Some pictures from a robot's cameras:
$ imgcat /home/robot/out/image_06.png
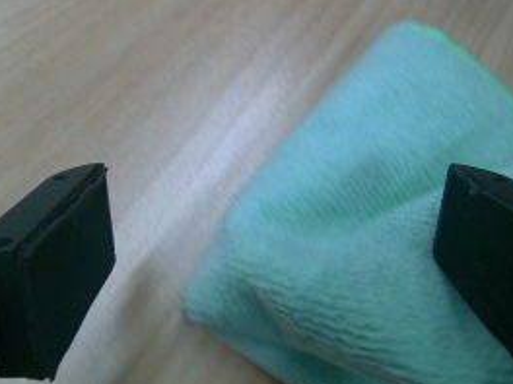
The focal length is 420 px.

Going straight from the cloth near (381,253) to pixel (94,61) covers 5 in.
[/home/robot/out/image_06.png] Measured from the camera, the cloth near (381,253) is 4 in away.
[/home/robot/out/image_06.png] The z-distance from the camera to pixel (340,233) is 4 in.
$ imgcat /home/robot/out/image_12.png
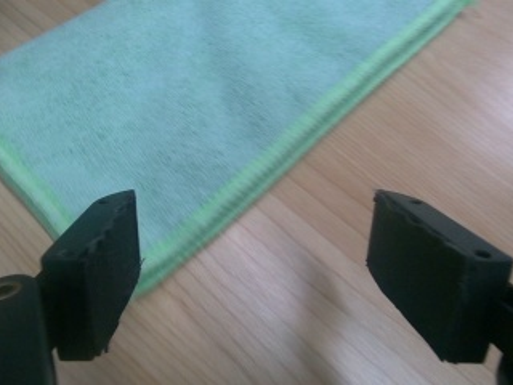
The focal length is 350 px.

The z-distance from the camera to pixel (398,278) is 3 in.
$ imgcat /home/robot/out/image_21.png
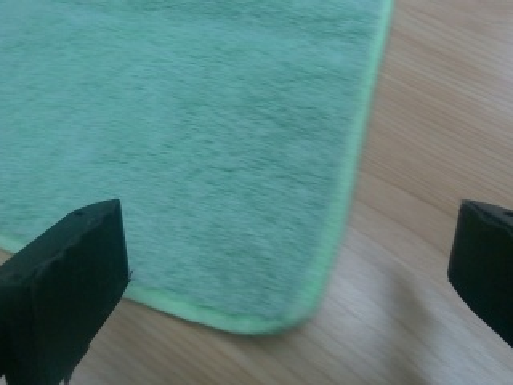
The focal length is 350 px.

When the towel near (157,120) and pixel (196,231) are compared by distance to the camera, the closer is pixel (196,231).
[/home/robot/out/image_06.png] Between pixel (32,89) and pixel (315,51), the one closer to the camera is pixel (32,89).
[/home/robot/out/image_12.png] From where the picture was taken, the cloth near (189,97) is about 6 in away.
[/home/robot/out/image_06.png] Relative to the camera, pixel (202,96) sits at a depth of 6 in.
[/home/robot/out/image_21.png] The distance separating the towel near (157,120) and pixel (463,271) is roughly 5 in.
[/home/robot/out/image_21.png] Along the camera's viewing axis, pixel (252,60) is 7 in out.
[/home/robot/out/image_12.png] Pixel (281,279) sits 5 in from the camera.
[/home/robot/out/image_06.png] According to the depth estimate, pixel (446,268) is 4 in from the camera.
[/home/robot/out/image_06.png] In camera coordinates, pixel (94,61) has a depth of 6 in.
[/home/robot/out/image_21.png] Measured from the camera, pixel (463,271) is 3 in away.
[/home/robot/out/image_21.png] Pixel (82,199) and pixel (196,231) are 2 in apart.
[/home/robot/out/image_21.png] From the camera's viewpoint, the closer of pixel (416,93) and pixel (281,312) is pixel (281,312).
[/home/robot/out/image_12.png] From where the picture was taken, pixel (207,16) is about 7 in away.
